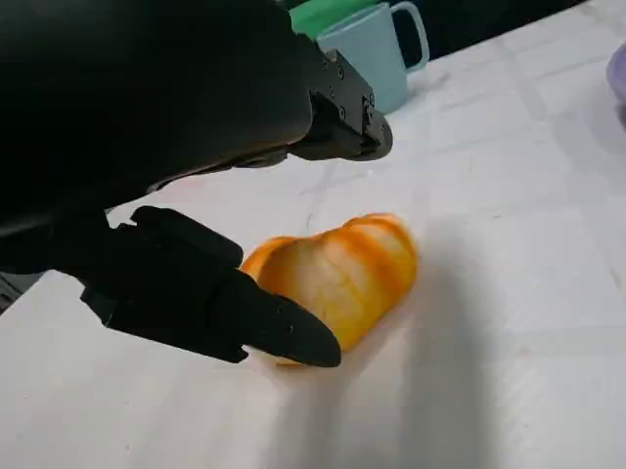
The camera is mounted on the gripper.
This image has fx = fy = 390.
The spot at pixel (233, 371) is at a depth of 0.209 metres.
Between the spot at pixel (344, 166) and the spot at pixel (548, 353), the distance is 0.245 metres.
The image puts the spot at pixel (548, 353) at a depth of 0.145 metres.
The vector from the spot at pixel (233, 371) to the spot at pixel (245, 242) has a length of 0.133 metres.
